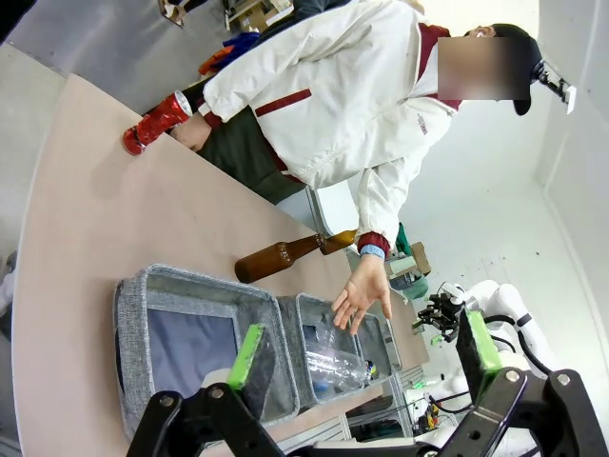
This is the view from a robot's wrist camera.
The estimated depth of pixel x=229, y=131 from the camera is 86.8 cm.
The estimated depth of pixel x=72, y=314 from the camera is 33.7 cm.
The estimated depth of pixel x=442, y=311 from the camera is 102.1 cm.
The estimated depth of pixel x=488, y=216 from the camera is 323.5 cm.
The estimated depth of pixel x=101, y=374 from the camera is 33.8 cm.
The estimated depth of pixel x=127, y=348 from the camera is 33.9 cm.
